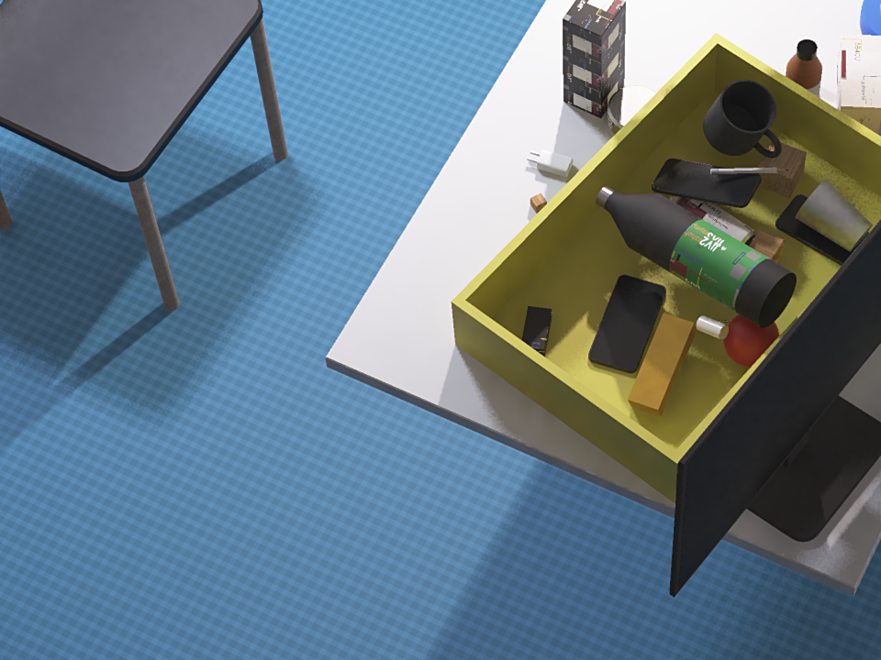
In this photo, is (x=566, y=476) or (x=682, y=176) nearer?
(x=682, y=176)

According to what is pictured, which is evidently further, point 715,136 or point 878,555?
point 878,555

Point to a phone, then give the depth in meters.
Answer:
[705,183], 3.556 meters

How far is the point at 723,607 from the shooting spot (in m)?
4.160

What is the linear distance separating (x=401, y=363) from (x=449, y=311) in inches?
4.30

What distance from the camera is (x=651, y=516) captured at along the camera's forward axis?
4253 mm

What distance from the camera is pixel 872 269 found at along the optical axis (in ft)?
10.220

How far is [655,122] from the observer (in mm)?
3606

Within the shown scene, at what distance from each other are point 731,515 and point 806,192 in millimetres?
616

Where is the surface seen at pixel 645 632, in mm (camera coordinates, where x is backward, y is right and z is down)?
(-4144, 347, 513)

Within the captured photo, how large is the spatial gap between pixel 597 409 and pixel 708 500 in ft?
0.990

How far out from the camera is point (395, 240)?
179.83 inches

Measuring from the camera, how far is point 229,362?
14.612ft

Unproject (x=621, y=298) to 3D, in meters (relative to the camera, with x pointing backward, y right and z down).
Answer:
(-3.534, 0.261, -0.046)

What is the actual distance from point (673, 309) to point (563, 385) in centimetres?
26.4

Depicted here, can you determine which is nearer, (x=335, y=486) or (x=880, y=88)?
(x=880, y=88)

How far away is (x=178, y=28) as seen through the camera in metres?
4.266

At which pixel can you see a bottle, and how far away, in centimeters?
[701,255], 340.0 centimeters

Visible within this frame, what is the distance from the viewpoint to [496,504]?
4281 millimetres
